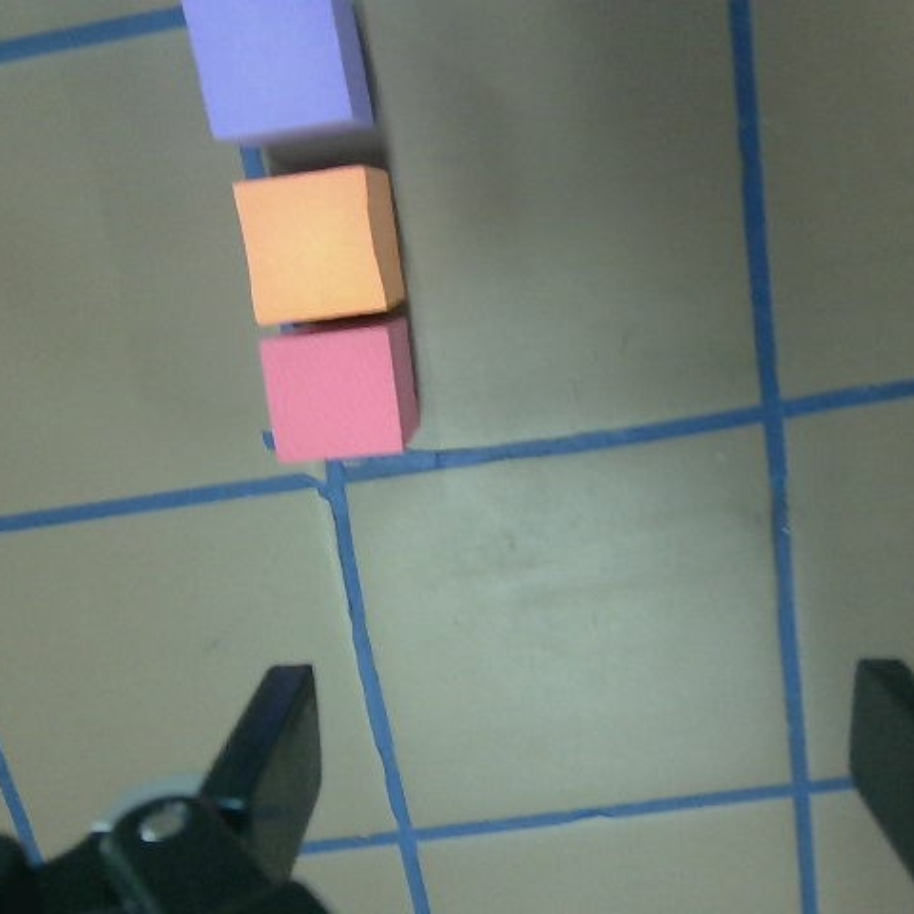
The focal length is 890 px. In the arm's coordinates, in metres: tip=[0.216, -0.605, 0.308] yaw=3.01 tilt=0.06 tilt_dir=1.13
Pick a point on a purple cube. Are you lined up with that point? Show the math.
Purple cube: at (280, 61)
Where the gripper would land: (568, 372)
Offset right in the picture ≈ -0.116 m
Offset up in the picture ≈ 0.142 m
Picture right, in the arm's axes = (cos(yaw), sin(yaw)) = (cos(3.01), sin(3.01)) = (-0.991, 0.131)
Picture up, in the arm's axes = (-sin(yaw), cos(yaw)) = (-0.131, -0.991)
Move = offset right × picture right + offset up × picture up = -0.116 × (-0.991, 0.131) + 0.142 × (-0.131, -0.991) = (0.096, -0.156) m
Target = tip + move = (0.216, -0.605) + (0.096, -0.156) = (0.312, -0.761) m
Distance to move = √(0.096² + (-0.156)²) = 0.183 m
Lined up (within 0.02 m)? 0.183 ≥ 0.02, so no
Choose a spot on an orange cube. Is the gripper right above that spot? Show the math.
Orange cube: at (322, 248)
Where the gripper would land: (568, 372)
Offset right in the picture ≈ -0.106 m
Offset up in the picture ≈ 0.068 m
Picture right, in the arm's axes = (cos(yaw), sin(yaw)) = (cos(3.01), sin(3.01)) = (-0.991, 0.131)
Picture up, in the arm's axes = (-sin(yaw), cos(yaw)) = (-0.131, -0.991)
Move = offset right × picture right + offset up × picture up = -0.106 × (-0.991, 0.131) + 0.068 × (-0.131, -0.991) = (0.096, -0.081) m
Target = tip + move = (0.216, -0.605) + (0.096, -0.081) = (0.312, -0.686) m
Distance to move = √(0.096² + (-0.081)²) = 0.126 m
Lined up (within 0.02 m)? 0.126 ≥ 0.02, so no
